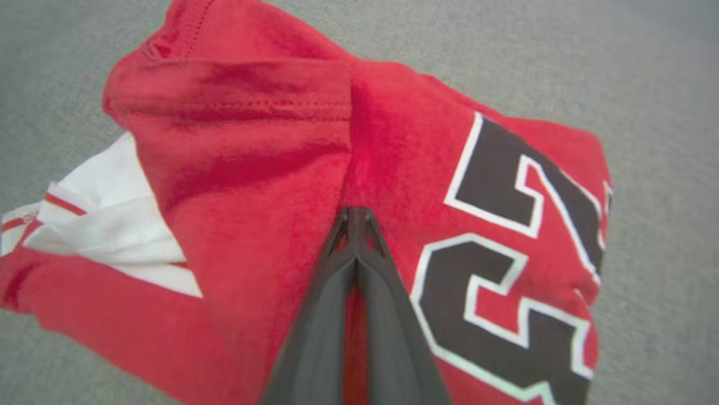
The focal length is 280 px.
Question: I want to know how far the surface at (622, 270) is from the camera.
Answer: 4.7 in

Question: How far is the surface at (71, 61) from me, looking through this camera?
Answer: 6.0 in

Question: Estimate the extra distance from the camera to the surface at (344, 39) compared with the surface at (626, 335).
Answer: 2.4 in

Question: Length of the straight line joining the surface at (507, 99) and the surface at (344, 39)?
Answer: 4.1 in

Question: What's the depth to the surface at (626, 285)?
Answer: 4.6 in

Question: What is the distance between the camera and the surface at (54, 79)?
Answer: 5.8 in

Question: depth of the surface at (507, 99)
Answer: 6.1 in

